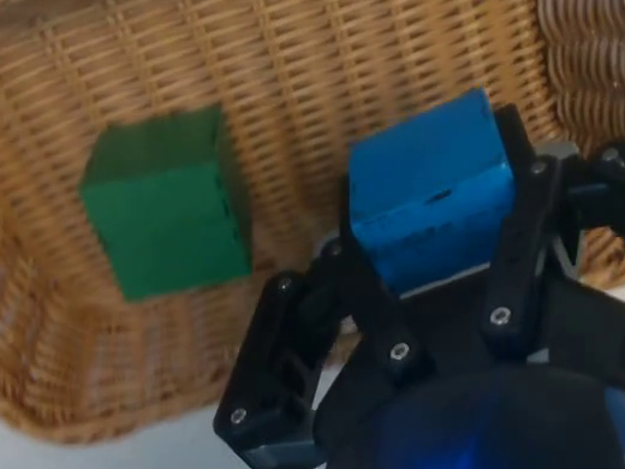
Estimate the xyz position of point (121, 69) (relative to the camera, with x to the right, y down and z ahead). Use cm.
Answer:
(-7.4, -6.4, 29.3)

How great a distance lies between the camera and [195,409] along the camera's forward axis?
319 millimetres

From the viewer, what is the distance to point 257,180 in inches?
12.55

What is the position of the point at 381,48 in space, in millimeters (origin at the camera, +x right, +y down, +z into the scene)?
(28, -74, 295)

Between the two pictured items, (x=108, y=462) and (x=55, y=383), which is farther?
(x=108, y=462)

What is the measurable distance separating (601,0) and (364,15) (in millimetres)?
86

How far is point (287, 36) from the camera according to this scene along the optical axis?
29.1 centimetres

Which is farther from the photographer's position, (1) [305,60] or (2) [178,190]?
(1) [305,60]

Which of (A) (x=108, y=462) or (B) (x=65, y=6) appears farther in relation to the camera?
(A) (x=108, y=462)

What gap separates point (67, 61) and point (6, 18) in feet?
0.105

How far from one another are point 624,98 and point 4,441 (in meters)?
0.356

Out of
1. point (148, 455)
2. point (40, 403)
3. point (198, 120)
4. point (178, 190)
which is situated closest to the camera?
point (178, 190)

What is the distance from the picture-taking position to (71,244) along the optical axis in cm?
32.9

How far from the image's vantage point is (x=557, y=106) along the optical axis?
0.309 m

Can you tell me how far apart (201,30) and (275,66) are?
0.103 feet

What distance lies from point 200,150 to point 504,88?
0.429 ft

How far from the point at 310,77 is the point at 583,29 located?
0.105 meters

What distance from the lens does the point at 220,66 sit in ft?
0.967

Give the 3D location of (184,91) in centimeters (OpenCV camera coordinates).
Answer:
(-5.1, -5.7, 29.9)

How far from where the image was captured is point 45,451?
1.354ft

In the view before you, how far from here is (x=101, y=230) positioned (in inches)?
10.46

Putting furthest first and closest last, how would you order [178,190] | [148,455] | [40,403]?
1. [148,455]
2. [40,403]
3. [178,190]

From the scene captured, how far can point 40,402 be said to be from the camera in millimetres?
323
